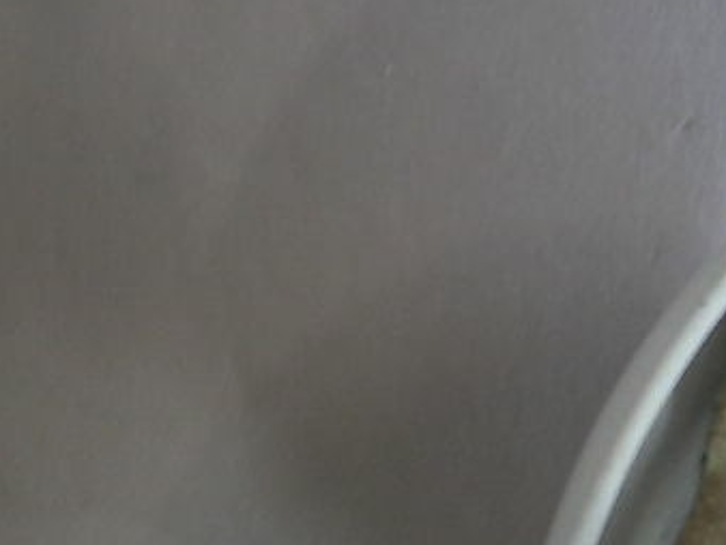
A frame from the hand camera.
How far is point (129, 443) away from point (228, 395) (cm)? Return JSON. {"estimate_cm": 1.9}
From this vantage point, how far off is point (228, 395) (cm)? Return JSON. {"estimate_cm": 19.0}
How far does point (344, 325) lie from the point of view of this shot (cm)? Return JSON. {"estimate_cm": 19.7}
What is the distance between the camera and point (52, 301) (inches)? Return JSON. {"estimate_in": 6.9}
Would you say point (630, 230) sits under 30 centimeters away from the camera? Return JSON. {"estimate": true}
